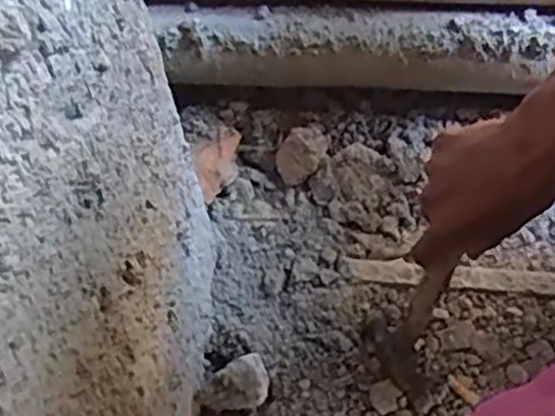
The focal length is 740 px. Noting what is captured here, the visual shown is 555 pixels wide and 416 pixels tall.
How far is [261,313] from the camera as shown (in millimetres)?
729

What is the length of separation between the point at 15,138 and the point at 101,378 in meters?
0.171

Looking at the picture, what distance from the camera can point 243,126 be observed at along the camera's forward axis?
0.856 m

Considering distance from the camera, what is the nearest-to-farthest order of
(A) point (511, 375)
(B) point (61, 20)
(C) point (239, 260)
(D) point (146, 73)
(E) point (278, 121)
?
(B) point (61, 20), (D) point (146, 73), (A) point (511, 375), (C) point (239, 260), (E) point (278, 121)

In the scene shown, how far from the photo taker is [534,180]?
47.2cm

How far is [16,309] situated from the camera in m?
0.307

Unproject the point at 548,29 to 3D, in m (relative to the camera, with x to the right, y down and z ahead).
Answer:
(0.283, -0.187, 0.768)

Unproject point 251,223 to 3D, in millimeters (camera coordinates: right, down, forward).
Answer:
(-28, 17, 800)

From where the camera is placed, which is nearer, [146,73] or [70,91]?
[70,91]

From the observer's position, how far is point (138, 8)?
47.4cm

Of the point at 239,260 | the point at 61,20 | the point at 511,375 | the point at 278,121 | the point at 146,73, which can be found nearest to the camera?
the point at 61,20

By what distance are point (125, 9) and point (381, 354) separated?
407mm

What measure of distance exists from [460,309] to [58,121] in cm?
49.6

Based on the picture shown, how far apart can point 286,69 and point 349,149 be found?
114mm

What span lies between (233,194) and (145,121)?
325mm

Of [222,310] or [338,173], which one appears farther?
[338,173]

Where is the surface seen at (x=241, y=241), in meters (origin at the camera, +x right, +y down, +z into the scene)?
(-0.038, 0.035, 0.782)

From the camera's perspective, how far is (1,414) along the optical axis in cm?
29.7

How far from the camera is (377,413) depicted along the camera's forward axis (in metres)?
0.676

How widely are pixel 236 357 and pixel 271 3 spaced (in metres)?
0.382

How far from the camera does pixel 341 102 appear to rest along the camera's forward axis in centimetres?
87.7

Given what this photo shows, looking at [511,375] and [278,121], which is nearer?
[511,375]

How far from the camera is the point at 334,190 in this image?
2.662 ft
